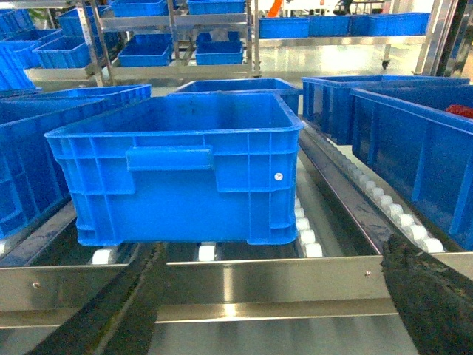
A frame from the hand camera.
- Camera view: the crate at (181, 168) left or right of the gripper?
= left
- Approach-axis distance from fingertips to the crate at (181, 168), please. Answer in centimeters.
= 23.1
